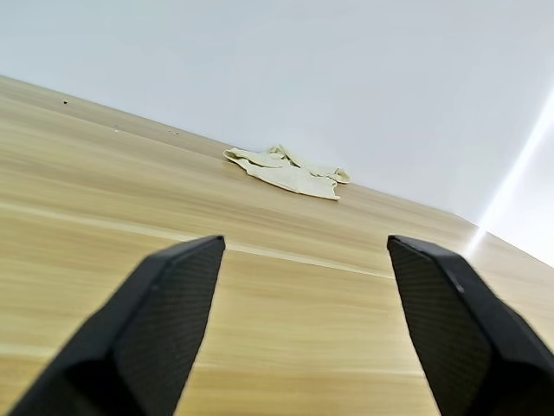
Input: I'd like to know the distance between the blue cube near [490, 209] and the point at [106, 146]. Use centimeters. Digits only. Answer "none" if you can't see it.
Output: none
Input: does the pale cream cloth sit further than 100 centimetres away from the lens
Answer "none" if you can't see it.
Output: nope
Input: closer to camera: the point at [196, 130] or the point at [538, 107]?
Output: point at [196, 130]
